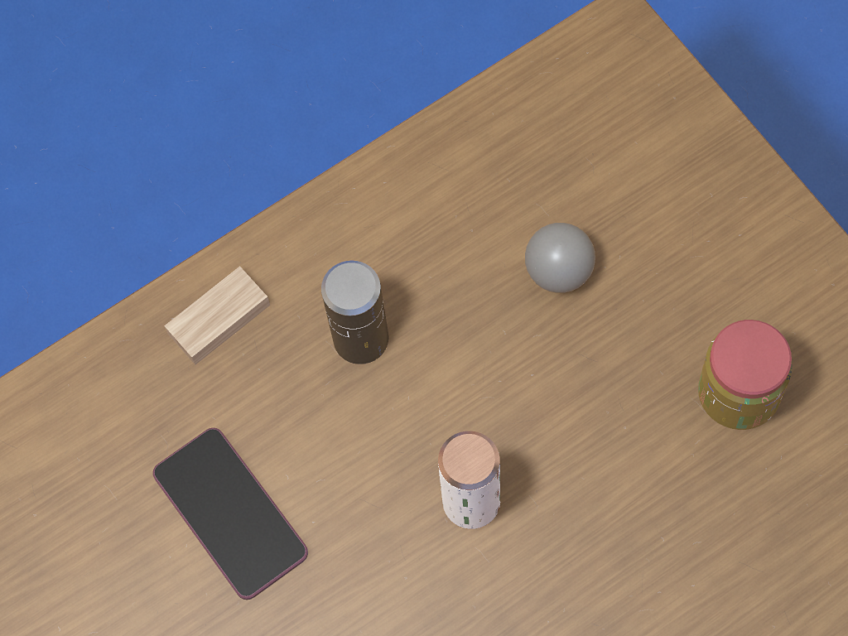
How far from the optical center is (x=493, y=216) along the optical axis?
73.07 inches

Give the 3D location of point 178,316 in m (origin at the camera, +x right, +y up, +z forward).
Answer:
(-0.234, 0.001, 1.807)

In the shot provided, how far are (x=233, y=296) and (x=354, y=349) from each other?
13.6 centimetres

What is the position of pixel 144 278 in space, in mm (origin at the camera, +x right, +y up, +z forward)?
(-368, 52, 2503)

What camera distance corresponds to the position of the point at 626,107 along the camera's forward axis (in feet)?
6.214

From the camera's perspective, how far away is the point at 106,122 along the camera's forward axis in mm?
2591

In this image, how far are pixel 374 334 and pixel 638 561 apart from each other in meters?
0.317

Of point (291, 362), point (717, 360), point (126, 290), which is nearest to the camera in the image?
point (717, 360)

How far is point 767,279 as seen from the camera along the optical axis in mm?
1820

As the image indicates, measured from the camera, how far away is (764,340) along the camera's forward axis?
169.3cm

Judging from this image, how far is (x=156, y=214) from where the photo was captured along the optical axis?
2537 mm

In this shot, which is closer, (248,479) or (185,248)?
(248,479)

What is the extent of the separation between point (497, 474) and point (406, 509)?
0.149 metres

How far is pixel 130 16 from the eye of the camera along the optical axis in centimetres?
265.1

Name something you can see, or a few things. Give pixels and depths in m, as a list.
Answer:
- jar (744, 374): 1.682 m

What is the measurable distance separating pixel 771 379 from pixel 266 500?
0.472 metres

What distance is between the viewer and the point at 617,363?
1795mm

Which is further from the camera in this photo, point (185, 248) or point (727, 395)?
point (185, 248)
